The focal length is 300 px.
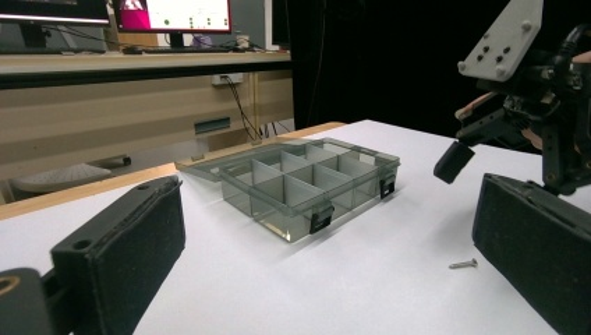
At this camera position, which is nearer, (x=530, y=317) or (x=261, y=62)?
(x=530, y=317)

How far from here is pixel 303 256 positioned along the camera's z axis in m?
0.278

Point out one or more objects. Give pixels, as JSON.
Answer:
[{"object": "monitor", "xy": [173, 14]}]

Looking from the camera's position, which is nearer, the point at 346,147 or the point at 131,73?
the point at 346,147

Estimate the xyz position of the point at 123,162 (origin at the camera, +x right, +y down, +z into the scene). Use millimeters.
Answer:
(-1101, -32, 1923)

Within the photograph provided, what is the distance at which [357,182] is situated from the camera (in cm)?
34.0

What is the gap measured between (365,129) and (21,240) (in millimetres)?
601

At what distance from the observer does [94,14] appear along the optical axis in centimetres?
132.9

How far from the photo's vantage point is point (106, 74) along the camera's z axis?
1107 millimetres

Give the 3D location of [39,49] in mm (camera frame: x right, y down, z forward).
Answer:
(-1082, -499, 1269)

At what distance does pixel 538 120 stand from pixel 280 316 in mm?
240

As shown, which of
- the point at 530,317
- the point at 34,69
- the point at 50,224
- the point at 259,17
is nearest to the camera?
the point at 530,317

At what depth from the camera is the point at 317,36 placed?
4.928 ft

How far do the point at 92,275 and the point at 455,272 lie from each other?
278 millimetres

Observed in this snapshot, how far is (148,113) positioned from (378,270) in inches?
52.71

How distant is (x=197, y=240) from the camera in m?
0.299

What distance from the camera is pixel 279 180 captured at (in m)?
0.342

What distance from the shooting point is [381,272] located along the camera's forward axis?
25.8cm
